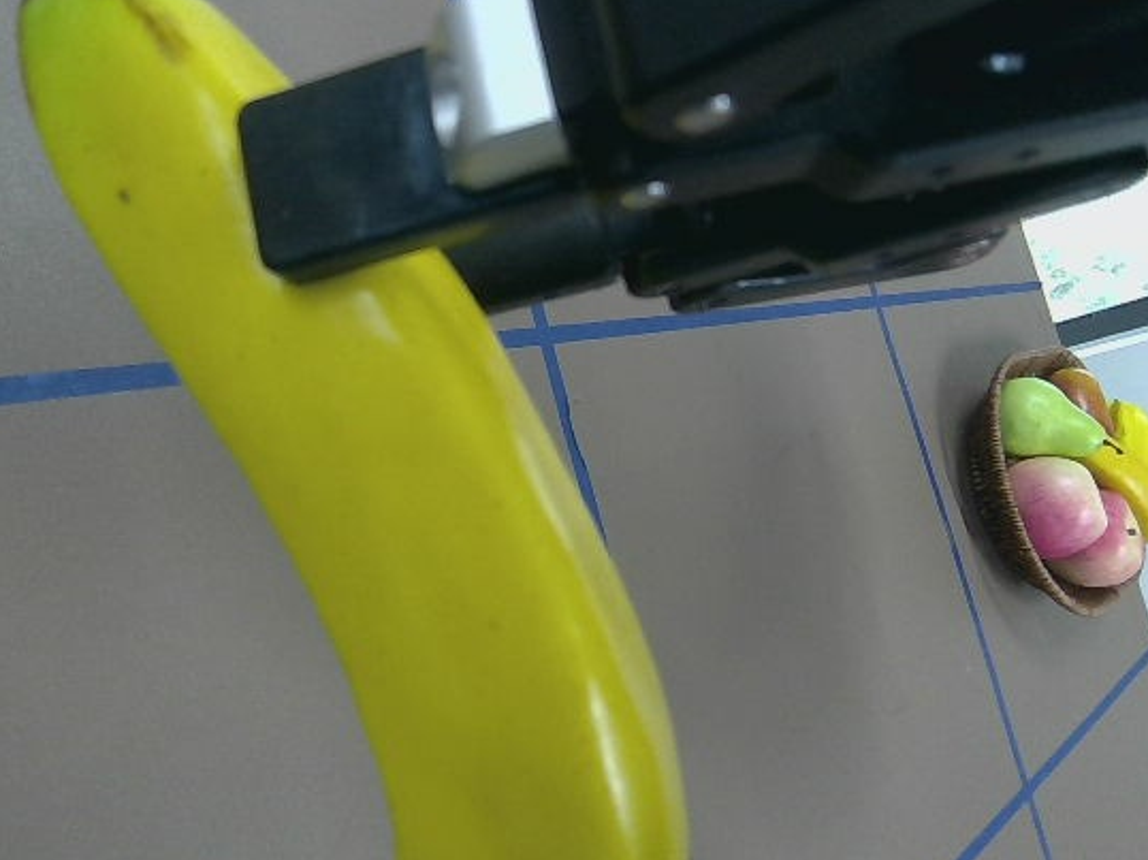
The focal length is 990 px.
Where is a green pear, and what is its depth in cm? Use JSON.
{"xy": [1042, 425], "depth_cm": 87.8}
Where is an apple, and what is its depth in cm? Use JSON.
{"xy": [1114, 558], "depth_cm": 89.1}
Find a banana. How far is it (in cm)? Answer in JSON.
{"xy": [365, 397], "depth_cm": 12.0}
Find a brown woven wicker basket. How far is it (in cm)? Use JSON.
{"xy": [991, 483], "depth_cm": 83.9}
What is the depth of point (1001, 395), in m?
0.890
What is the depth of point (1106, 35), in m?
0.087
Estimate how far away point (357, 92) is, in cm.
11.1
